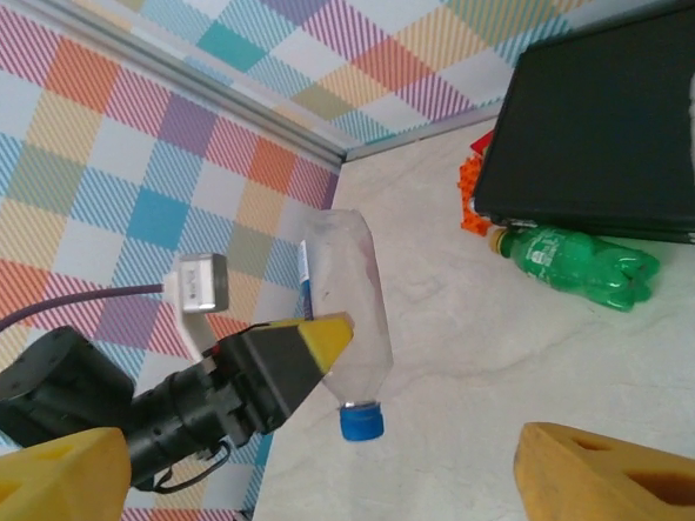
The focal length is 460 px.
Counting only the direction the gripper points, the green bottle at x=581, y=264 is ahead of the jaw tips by 31 cm.
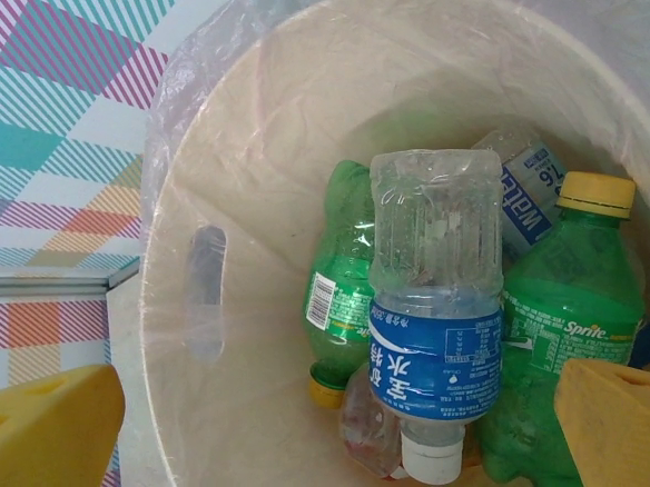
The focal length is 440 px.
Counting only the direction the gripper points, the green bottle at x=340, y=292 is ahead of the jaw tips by 14 cm.
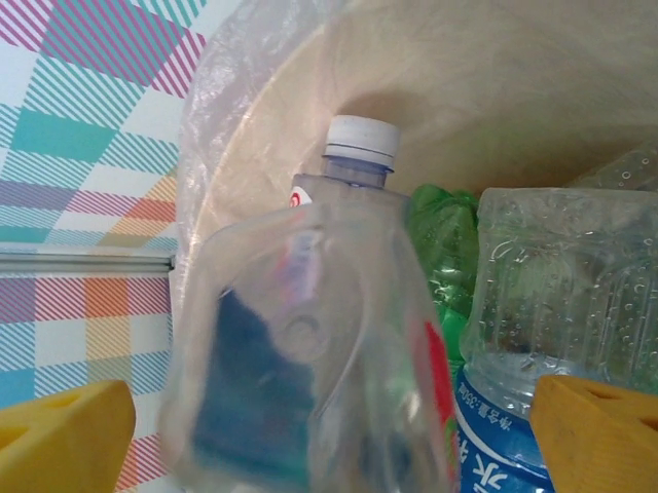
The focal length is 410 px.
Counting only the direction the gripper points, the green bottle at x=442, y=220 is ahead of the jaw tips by 10 cm.
